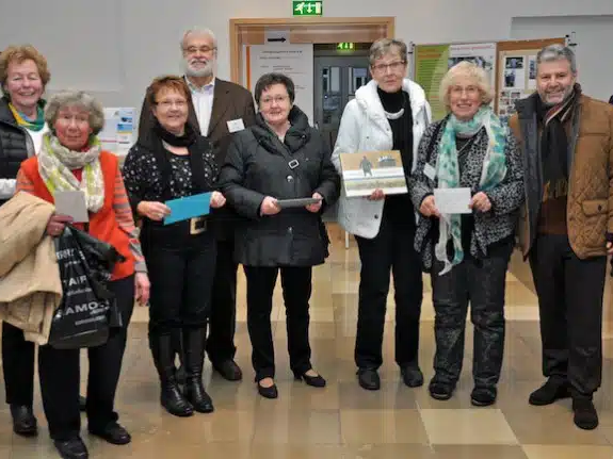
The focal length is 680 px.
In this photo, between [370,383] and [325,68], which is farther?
[325,68]

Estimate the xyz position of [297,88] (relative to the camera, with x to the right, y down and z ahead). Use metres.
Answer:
(-0.11, -1.80, 8.66)

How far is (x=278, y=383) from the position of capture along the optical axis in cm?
359

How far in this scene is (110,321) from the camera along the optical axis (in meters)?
2.59

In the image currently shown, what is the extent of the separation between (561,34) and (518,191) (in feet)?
18.8

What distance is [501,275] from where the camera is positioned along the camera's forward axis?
125 inches

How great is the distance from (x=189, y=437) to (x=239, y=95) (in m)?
1.73

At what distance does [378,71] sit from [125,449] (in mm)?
2094

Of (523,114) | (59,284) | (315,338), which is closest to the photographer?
(59,284)

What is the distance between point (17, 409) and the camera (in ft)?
9.91

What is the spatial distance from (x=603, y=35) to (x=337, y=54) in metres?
3.21

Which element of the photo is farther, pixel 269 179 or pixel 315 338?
pixel 315 338

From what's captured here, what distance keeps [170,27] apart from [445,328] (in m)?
5.78

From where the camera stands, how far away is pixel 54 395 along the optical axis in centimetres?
268

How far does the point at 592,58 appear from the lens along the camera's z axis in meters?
8.03

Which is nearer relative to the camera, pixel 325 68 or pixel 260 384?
pixel 260 384

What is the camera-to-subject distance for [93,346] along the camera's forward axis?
2.63 meters

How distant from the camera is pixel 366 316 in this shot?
3.51 m

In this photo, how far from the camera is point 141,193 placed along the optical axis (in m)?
2.97

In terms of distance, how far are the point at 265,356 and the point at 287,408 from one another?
0.31 meters

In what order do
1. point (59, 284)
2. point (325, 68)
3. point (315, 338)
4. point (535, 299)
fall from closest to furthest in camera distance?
point (59, 284) < point (315, 338) < point (535, 299) < point (325, 68)

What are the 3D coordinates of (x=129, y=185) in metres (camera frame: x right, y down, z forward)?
(-0.78, -0.19, 2.96)

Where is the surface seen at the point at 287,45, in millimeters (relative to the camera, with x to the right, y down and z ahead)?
(-238, -2290, 8381)
